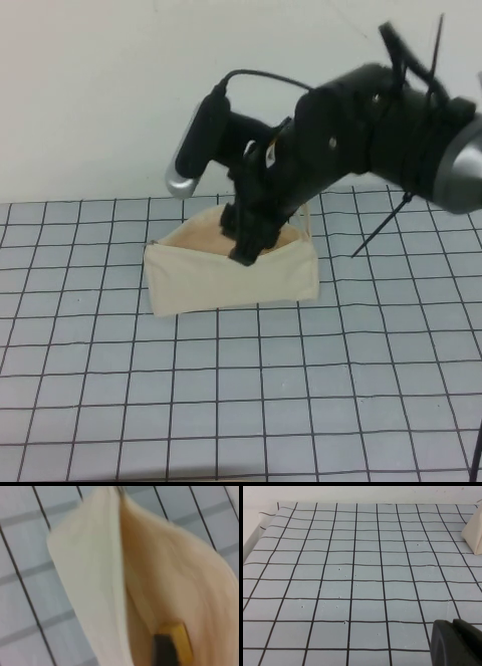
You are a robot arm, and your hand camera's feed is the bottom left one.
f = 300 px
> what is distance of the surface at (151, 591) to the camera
0.29 m
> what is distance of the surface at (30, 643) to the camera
0.26 m
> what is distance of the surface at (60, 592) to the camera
0.28 m
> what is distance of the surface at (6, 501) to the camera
0.28 m
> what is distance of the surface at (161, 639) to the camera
0.11 m
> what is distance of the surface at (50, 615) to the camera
0.28 m
